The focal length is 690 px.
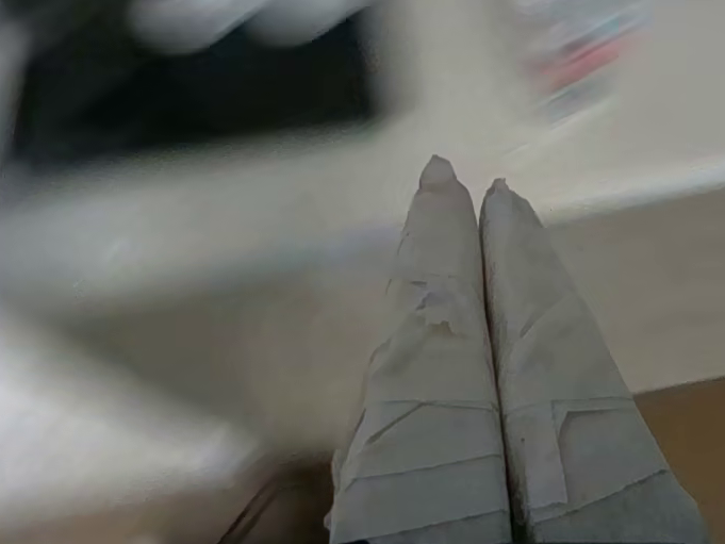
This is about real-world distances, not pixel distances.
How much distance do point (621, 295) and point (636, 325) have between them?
6.4 centimetres

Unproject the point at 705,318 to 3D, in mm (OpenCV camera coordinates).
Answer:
(658, 90, 1267)

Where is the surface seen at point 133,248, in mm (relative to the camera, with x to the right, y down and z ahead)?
(-170, -18, 530)

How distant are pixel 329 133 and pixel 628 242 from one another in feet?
3.12

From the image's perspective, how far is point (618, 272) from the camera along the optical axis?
1314 mm

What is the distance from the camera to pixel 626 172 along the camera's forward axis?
51.9cm

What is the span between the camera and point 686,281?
128.9 cm

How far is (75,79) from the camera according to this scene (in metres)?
0.59

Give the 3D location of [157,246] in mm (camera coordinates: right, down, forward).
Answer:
(-153, -19, 528)

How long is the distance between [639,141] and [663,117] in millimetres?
31

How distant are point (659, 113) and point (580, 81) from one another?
0.07 metres

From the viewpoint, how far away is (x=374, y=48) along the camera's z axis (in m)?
0.58

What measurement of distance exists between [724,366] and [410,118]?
3.248 ft

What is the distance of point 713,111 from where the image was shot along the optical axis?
529 mm

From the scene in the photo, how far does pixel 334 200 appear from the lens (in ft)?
1.73

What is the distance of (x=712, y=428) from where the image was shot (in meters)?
1.21

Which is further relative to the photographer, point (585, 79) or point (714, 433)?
point (714, 433)

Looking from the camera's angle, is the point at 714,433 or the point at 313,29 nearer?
the point at 313,29

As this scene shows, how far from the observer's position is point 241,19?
0.61m

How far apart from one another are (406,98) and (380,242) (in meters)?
0.13
